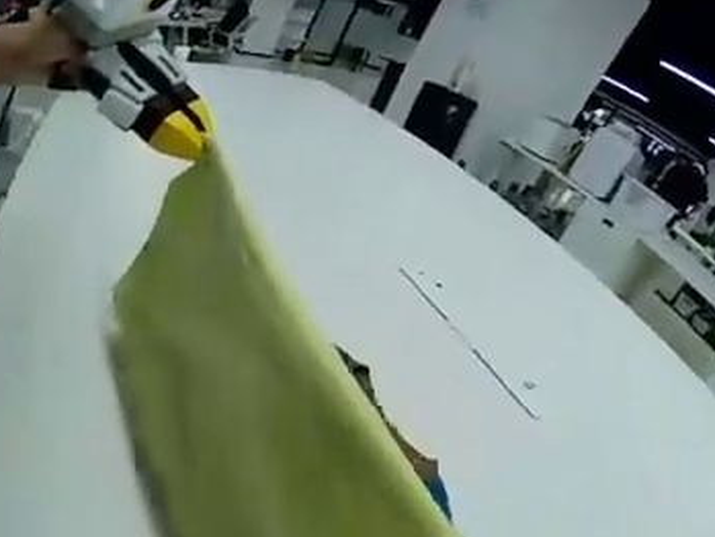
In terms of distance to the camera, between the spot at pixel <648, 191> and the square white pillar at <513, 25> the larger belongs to the square white pillar at <513, 25>.
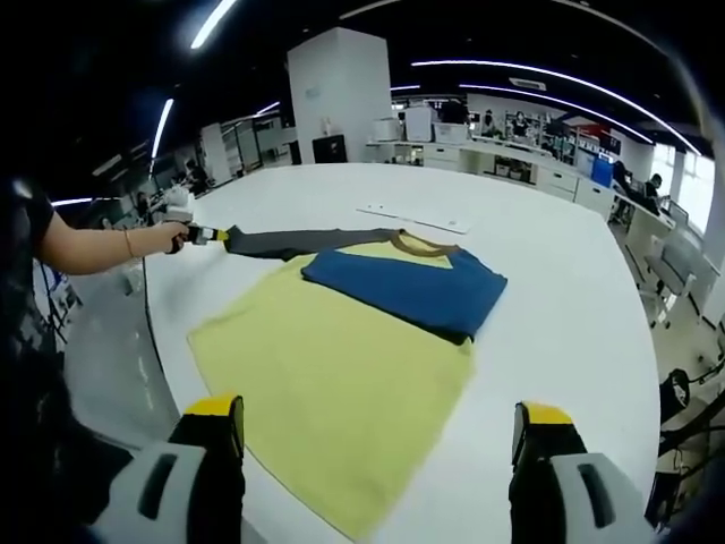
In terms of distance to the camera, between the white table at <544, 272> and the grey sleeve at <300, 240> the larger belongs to the grey sleeve.
